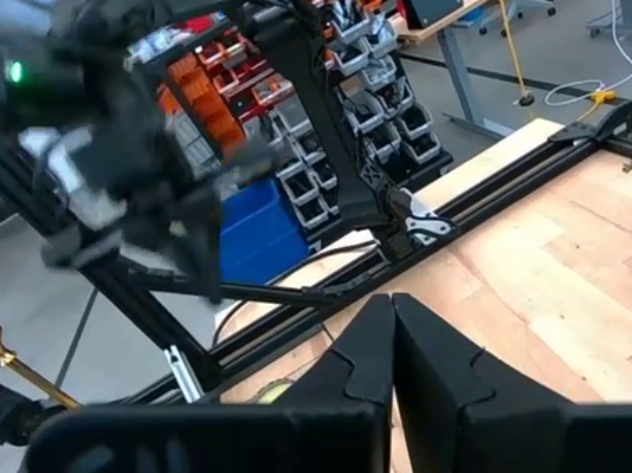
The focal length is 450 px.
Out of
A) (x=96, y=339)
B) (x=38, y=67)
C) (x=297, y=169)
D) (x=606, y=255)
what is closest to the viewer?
(x=38, y=67)

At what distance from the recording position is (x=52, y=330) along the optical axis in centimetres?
331.6

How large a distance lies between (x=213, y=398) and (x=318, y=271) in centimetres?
27.3

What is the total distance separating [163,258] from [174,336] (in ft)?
1.197

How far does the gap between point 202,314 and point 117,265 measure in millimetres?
1995

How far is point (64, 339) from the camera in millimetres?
3114

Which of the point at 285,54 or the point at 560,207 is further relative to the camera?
the point at 560,207

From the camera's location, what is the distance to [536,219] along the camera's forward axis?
644 millimetres

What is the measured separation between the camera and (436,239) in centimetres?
69.8

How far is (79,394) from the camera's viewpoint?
2.503 meters

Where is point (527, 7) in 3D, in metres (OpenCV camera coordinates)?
(1.815, -1.971, 3.714)

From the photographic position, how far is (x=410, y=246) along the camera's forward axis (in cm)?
70.3

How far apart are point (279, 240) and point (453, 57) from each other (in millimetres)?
1378

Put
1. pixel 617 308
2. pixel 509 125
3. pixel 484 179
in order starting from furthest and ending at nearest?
1. pixel 509 125
2. pixel 484 179
3. pixel 617 308

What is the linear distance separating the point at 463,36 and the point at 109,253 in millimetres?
4453

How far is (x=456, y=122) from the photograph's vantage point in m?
2.802

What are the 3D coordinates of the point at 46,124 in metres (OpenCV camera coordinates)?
(-0.179, -0.075, 0.309)

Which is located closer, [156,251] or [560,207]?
[156,251]

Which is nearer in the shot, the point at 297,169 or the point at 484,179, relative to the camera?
the point at 484,179

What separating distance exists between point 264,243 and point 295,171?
0.398m

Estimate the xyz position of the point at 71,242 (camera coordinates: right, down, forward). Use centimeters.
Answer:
(-17.3, 0.4, 32.9)

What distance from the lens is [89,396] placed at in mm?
2447

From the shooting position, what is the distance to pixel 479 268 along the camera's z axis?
630 millimetres
